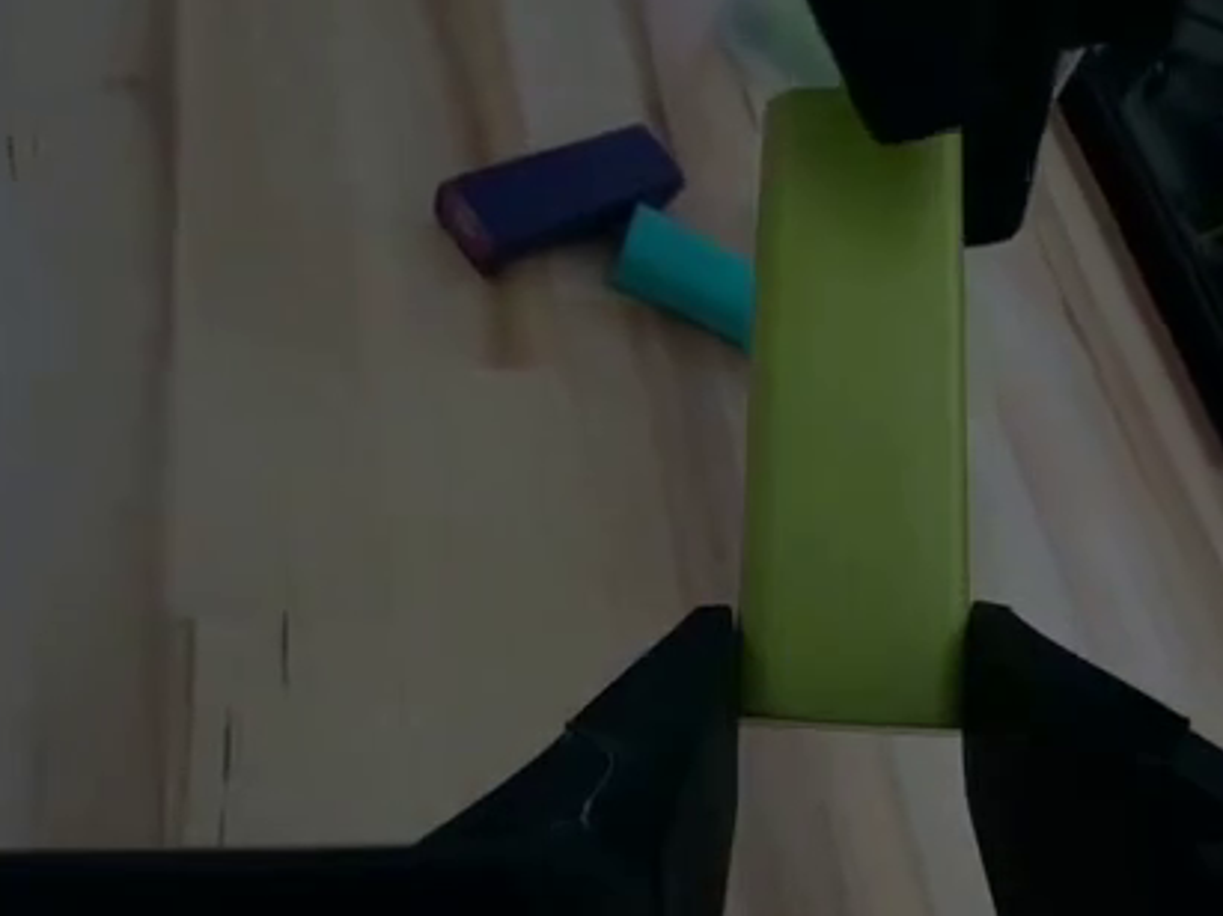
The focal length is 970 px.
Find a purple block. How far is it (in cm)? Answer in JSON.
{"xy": [560, 188], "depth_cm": 26.9}
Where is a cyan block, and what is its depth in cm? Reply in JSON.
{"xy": [679, 272], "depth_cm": 27.7}
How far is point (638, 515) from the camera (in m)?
0.248
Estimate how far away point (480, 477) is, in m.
0.231
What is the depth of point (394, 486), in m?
0.219
